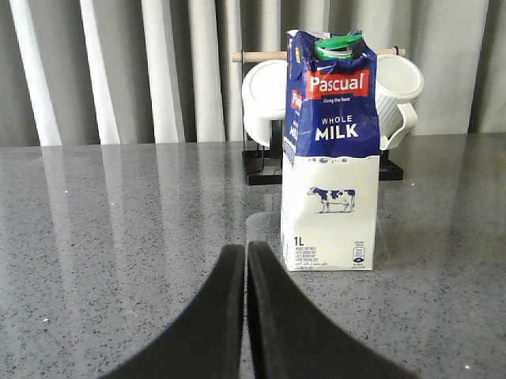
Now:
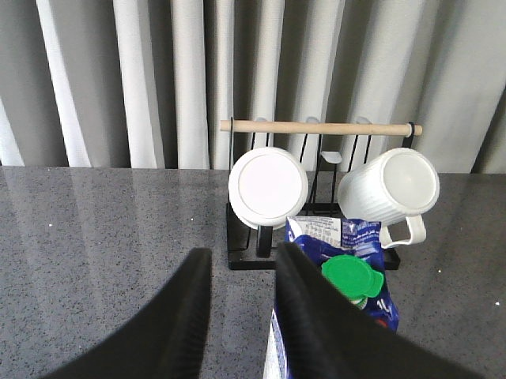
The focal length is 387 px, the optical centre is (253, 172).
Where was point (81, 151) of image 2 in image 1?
[111, 128]
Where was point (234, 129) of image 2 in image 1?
[244, 59]
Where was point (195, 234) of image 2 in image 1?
[215, 170]
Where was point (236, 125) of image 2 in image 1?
[246, 56]
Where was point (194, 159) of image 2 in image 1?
[211, 131]
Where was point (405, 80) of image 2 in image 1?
[391, 43]
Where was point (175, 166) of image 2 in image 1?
[194, 140]
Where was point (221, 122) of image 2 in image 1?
[233, 54]
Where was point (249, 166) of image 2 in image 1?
[258, 73]
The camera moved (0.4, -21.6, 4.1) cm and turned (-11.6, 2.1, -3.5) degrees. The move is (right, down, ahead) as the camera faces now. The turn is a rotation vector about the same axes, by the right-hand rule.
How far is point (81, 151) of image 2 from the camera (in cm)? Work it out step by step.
In image 1: (111, 128)
Lens distortion: small
Corrected for the turn = (111, 128) rotated by (11.6, -2.1, 3.5) degrees = (93, 35)
Disparity in y = 35 - 151 = -116 px
Pixels from centre = 35 - 172 = -137 px
Depth = (focal length × move down - pixels from centre × move ahead) / disparity = (387 × (-21.6) - (-137) × 4.1) / (-116) = (-8359.2 - (-561.7)) / (-116) = -7797.5 / (-116) = 67.2 cm
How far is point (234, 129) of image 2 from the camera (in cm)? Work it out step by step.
In image 1: (244, 59)
Lens distortion: small
Corrected for the turn = (244, 59) rotated by (11.6, -2.1, 3.5) degrees = (238, -34)
Disparity in y = -34 - 129 = -163 px
Pixels from centre = -34 - 172 = -206 px
Depth = (focal length × move down - pixels from centre × move ahead) / disparity = (387 × (-21.6) - (-206) × 4.1) / (-163) = (-8359.2 - (-844.6)) / (-163) = -7514.6 / (-163) = 46.1 cm
